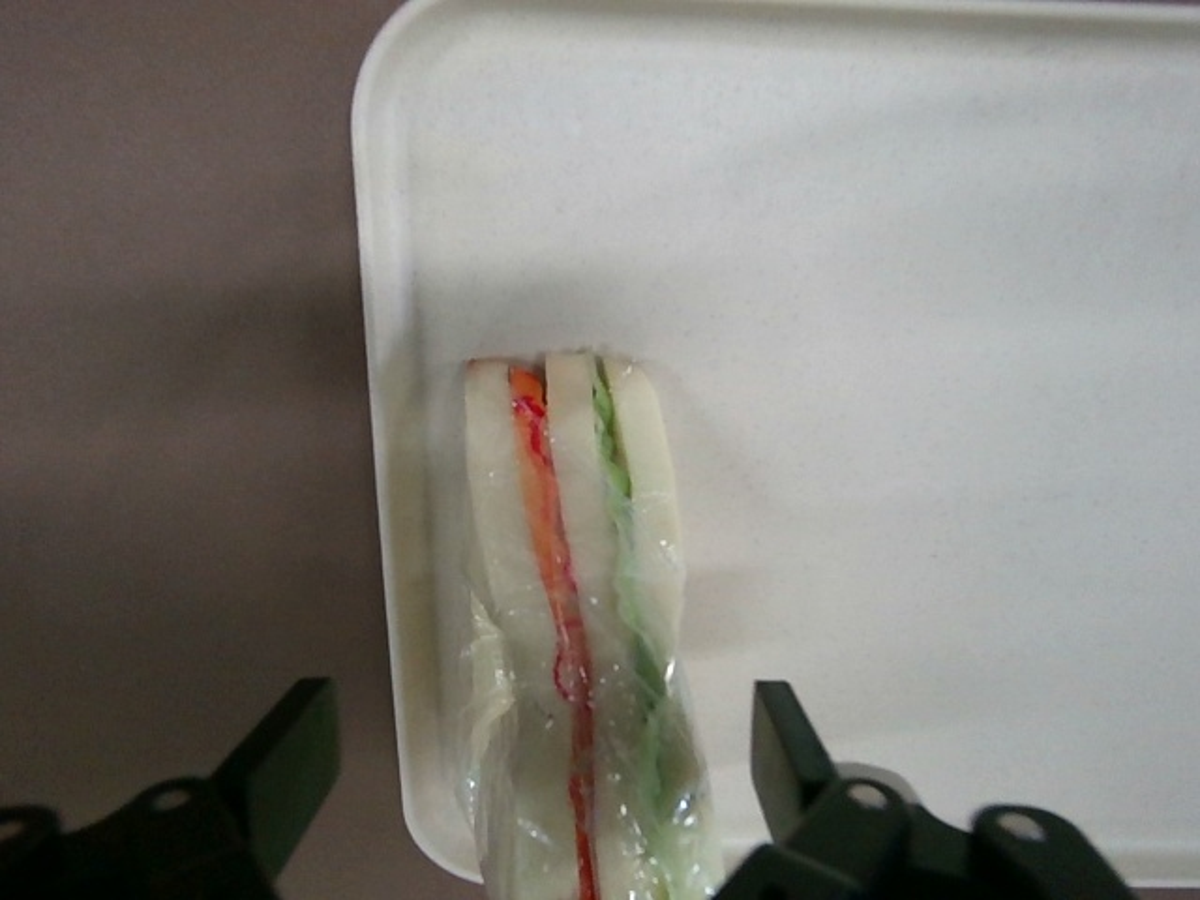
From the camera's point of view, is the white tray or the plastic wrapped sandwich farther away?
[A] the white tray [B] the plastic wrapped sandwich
[A] the white tray
